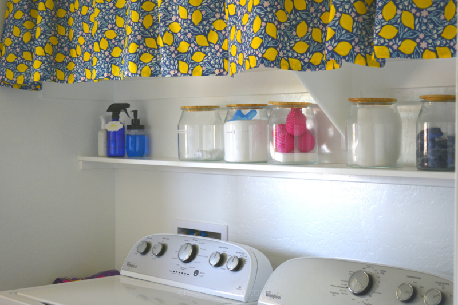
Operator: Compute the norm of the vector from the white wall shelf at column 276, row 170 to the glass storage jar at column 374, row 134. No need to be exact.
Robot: 0.5 meters
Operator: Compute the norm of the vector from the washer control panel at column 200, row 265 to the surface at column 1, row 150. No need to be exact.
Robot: 1.0 meters
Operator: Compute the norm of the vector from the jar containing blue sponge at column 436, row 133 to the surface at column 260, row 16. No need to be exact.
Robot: 0.7 meters
